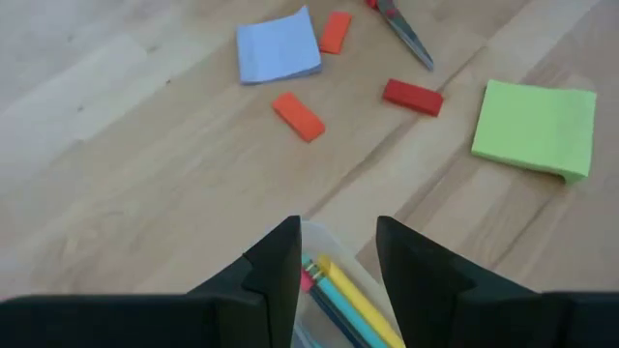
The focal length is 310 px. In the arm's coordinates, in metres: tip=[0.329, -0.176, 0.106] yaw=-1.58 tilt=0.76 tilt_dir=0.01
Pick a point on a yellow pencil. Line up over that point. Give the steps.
Yellow pencil: at (330, 269)
Spot straight below the gripper: (332, 269)
Offset right in the picture ≈ -0.001 m
Offset up in the picture ≈ 0.000 m
Picture right, in the arm's axes = (cos(yaw), sin(yaw)) = (cos(-1.58), sin(-1.58)) = (-0.009, -1.000)
Picture up, in the arm's axes = (-sin(yaw), cos(yaw)) = (1.000, -0.009)
Move = offset right · picture right + offset up · picture up = -0.001 · (-0.009, -1.000) + 0.000 · (1.000, -0.009) = (0.000, 0.001) m
Target = tip + move = (0.329, -0.176) + (0.000, 0.001) = (0.329, -0.175) m
Length of the move = √(0.000² + 0.001²) = 0.001 m
Lined up already (within 0.02 m)? 0.001 < 0.02, so yes
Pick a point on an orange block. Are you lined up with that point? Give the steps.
Orange block: at (297, 115)
Spot straight below the gripper: (332, 269)
Offset right in the picture ≈ -0.025 m
Offset up in the picture ≈ 0.127 m
Picture right, in the arm's axes = (cos(yaw), sin(yaw)) = (cos(-1.58), sin(-1.58)) = (-0.009, -1.000)
Picture up, in the arm's axes = (-sin(yaw), cos(yaw)) = (1.000, -0.009)
Move = offset right · picture right + offset up · picture up = -0.025 · (-0.009, -1.000) + 0.127 · (1.000, -0.009) = (0.127, 0.024) m
Target = tip + move = (0.329, -0.176) + (0.127, 0.024) = (0.456, -0.152) m
Length of the move = √(0.127² + 0.024²) = 0.129 m
Lined up (within 0.02 m)? 0.129 ≥ 0.02, so no
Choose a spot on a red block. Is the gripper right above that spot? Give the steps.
Red block: at (404, 95)
Spot straight below the gripper: (332, 269)
Offset right in the picture ≈ 0.067 m
Offset up in the picture ≈ 0.144 m
Picture right, in the arm's axes = (cos(yaw), sin(yaw)) = (cos(-1.58), sin(-1.58)) = (-0.009, -1.000)
Picture up, in the arm's axes = (-sin(yaw), cos(yaw)) = (1.000, -0.009)
Move = offset right · picture right + offset up · picture up = 0.067 · (-0.009, -1.000) + 0.144 · (1.000, -0.009) = (0.143, -0.068) m
Target = tip + move = (0.329, -0.176) + (0.143, -0.068) = (0.472, -0.244) m
Length of the move = √(0.143² + (-0.068)²) = 0.158 m
Lined up (within 0.02 m)? 0.158 ≥ 0.02, so no
